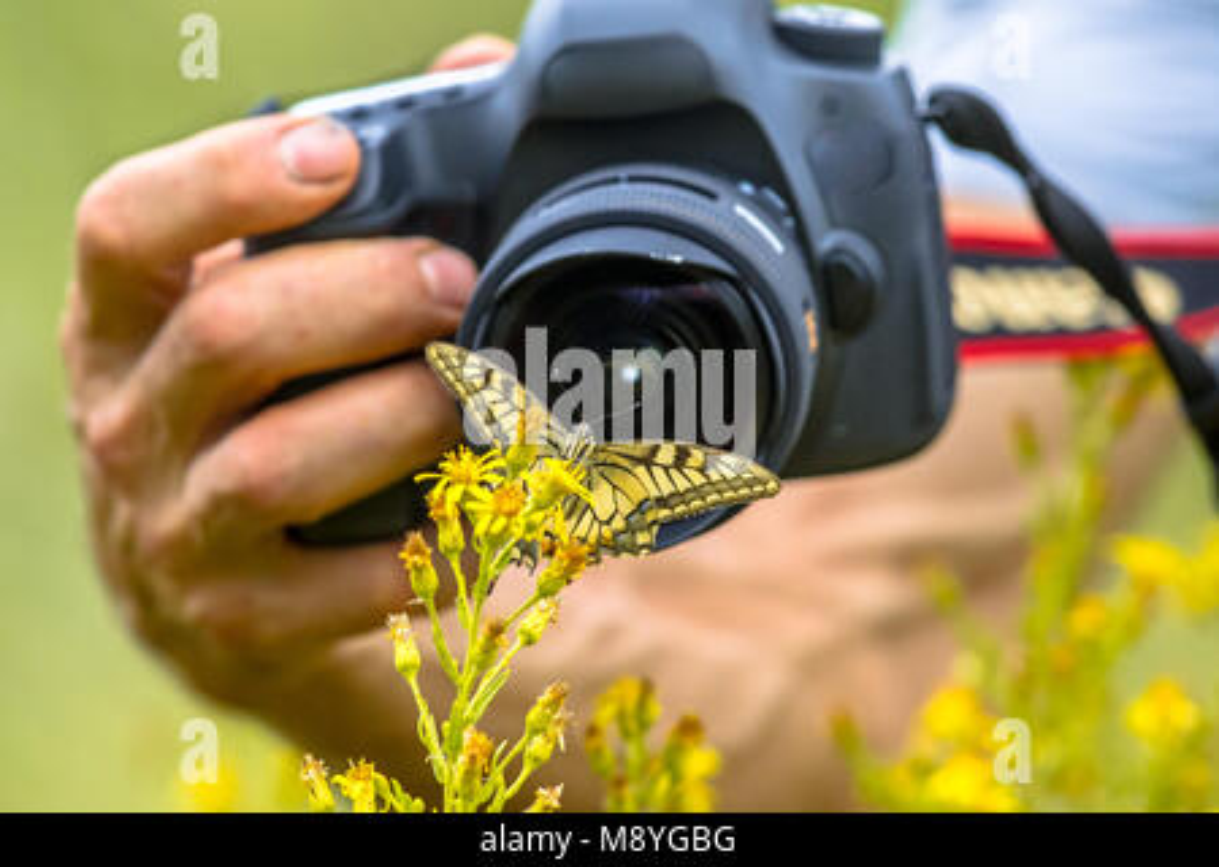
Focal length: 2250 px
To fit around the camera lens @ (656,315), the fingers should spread 7.4 centimetres.
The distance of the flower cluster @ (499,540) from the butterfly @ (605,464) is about 3.3 centimetres.
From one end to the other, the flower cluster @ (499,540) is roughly 6.9 centimetres.
